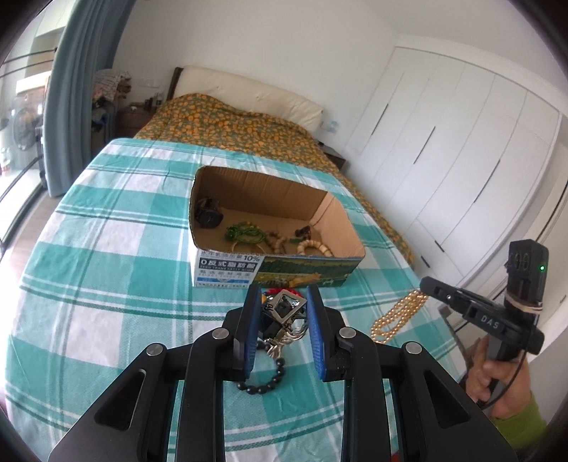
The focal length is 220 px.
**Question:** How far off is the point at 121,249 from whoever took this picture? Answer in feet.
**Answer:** 0.9 ft

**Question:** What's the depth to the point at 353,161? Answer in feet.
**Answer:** 9.2 ft

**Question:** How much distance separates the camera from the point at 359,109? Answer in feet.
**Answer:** 8.5 ft

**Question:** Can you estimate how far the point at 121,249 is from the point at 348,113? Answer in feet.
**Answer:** 10.0 ft

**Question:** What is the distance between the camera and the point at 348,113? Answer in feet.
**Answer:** 8.5 ft

